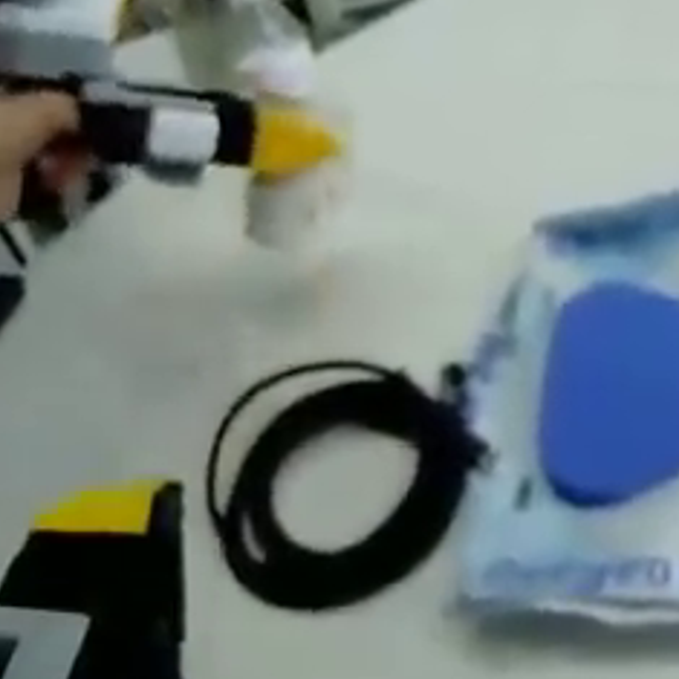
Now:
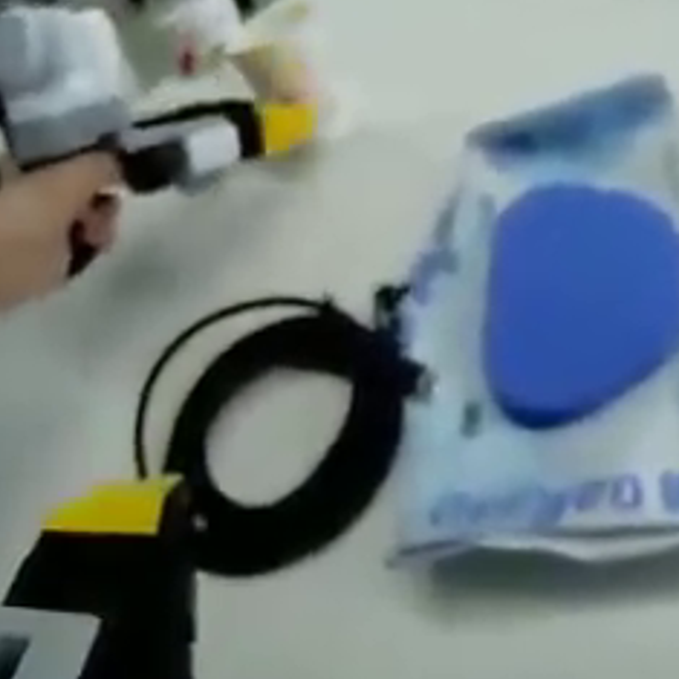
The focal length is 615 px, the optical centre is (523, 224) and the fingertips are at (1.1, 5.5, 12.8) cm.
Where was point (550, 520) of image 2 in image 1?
[592, 589]
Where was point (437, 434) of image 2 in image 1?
[494, 505]
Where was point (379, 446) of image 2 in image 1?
[441, 509]
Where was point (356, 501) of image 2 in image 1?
[415, 556]
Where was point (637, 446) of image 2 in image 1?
[667, 531]
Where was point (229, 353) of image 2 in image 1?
[300, 405]
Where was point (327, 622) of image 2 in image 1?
[385, 665]
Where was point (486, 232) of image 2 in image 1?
[547, 323]
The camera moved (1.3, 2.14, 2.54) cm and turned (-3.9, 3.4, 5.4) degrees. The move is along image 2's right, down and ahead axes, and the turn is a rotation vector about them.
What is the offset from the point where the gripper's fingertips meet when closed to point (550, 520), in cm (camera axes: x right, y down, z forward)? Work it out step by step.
In image 1: (592, 589)
Lens distortion: too large to triangulate
Depth by eye ≈ 13.6 cm
Right of the camera ≈ 0.7 cm
Down from the camera ≈ 7.2 cm
Offset = (right, down, depth) - fingertips = (0.7, 7.2, 13.6) - (1.1, 5.5, 12.8) = (-0.4, 1.7, 0.8) cm
Would the fingertips close on that exact spot? maybe
